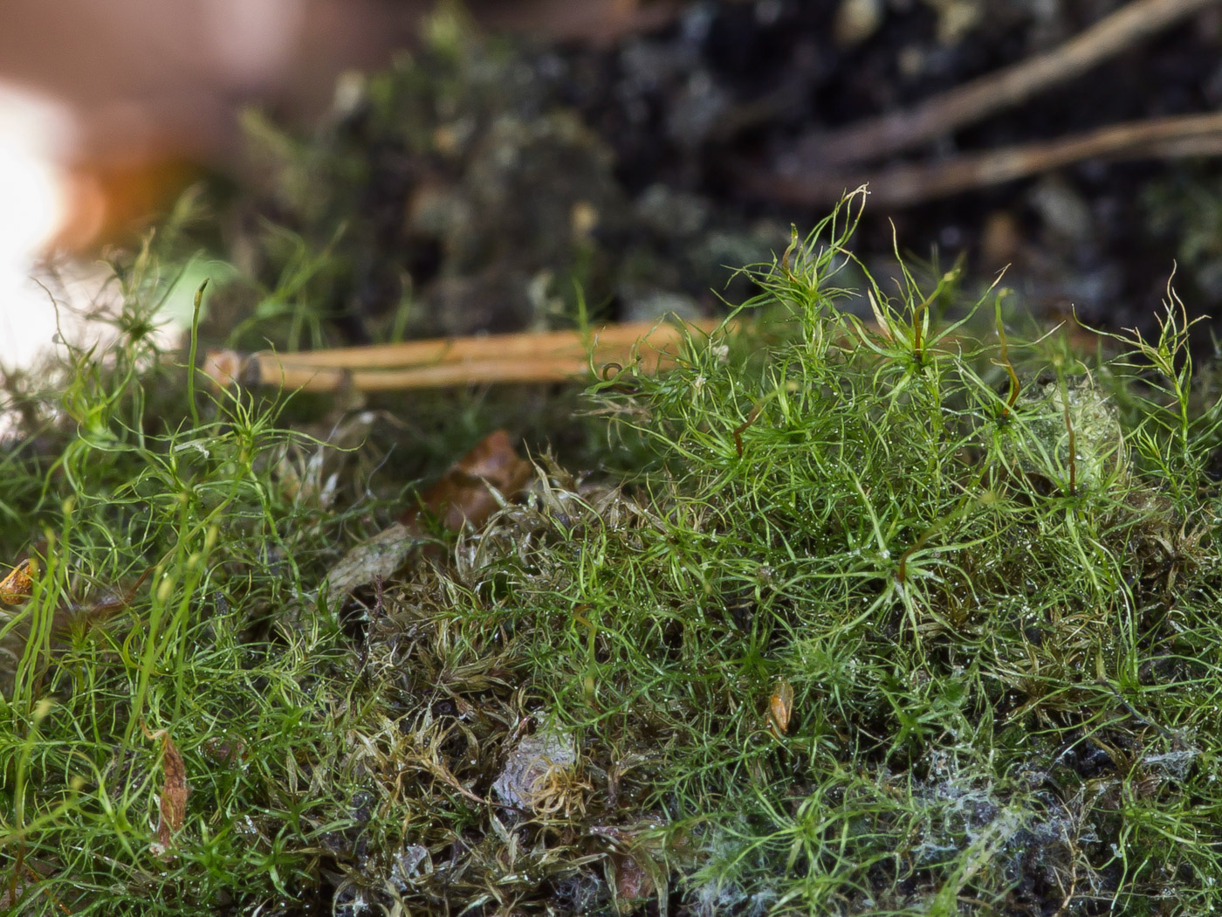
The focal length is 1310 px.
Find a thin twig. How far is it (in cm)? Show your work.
Position in the image: (457, 361)
Edge pixels: (211, 375), (717, 324)
Apparent size = sqrt((717 - 211)^2 + (375 - 324)^2) = 509 px
Physical size: about 3.2 cm
Depth = focal length * physical size / apparent size = 1310 * 3.2 / 509 = 8.2 cm
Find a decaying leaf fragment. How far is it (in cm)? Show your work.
Position in the image: (445, 504)
Edge pixels: (330, 589), (516, 455)
Apparent size = sqrt((516 - 330)^2 + (589 - 455)^2) = 229 px
Physical size: about 1.3 cm
Depth = focal length * physical size / apparent size = 1310 * 1.3 / 229 = 7.4 cm
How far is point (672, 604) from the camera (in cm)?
6.3
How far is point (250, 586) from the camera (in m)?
0.066
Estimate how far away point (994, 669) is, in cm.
6.1
